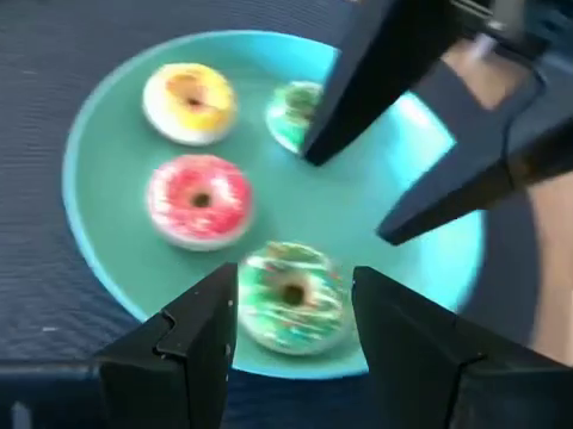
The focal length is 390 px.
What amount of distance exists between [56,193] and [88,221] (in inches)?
1.73

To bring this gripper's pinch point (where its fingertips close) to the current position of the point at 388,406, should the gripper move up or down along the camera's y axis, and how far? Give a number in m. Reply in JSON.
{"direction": "down", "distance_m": 0.023}

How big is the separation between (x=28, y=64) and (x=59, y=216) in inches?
4.40

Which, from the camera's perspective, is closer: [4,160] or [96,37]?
[4,160]

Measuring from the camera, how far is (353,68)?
0.122m

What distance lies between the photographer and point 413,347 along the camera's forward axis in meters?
0.074

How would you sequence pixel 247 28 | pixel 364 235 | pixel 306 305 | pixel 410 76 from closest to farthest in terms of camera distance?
pixel 410 76
pixel 306 305
pixel 364 235
pixel 247 28

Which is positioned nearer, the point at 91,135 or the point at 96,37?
the point at 91,135

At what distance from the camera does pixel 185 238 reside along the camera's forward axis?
0.172 metres

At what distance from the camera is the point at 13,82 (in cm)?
21.4

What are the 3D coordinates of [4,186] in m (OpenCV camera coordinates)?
(-0.137, -0.014, 0.179)

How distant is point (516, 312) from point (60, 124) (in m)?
0.261

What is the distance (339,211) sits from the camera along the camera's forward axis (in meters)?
0.208

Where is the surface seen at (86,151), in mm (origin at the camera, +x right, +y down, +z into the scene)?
(-92, -29, 172)

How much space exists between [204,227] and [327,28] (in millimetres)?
212

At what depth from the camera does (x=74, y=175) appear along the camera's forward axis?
0.528 ft

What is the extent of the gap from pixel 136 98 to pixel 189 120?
0.033m

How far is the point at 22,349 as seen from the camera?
0.146 metres

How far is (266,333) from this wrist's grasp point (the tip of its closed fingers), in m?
0.048

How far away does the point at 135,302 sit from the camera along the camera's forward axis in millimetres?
142

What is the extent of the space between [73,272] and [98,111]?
0.081 m

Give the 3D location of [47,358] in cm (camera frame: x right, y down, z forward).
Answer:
(-9.7, 5.8, 15.0)

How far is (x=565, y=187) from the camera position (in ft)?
0.861

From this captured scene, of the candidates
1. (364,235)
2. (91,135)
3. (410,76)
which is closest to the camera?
(410,76)

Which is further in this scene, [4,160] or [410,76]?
[4,160]

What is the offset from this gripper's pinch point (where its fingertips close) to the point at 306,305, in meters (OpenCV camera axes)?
(0.003, 0.017, 0.049)

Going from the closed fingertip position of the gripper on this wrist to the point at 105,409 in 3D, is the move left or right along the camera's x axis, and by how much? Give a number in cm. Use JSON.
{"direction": "left", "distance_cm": 2.2}
